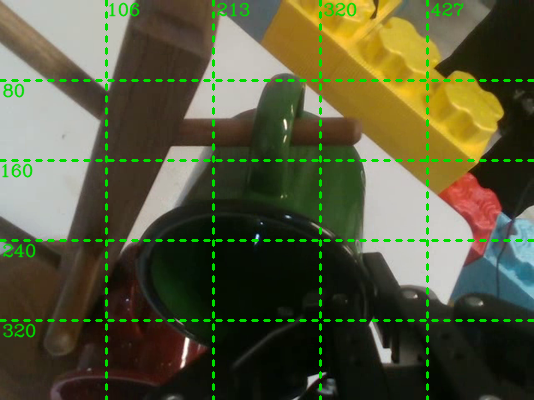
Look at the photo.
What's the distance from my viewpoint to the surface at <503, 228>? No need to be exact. 101 centimeters.
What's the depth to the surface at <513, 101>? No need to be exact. 99 centimeters.
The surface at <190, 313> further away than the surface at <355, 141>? Yes.
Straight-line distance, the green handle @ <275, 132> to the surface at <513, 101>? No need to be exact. 98 centimeters.
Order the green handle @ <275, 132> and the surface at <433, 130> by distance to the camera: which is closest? The green handle @ <275, 132>.
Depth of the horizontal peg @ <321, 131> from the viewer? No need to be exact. 16 centimeters.
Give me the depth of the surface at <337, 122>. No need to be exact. 16 centimeters.
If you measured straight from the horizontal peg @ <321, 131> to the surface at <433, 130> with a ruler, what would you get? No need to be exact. 76 centimeters.
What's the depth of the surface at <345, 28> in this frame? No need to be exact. 86 centimeters.
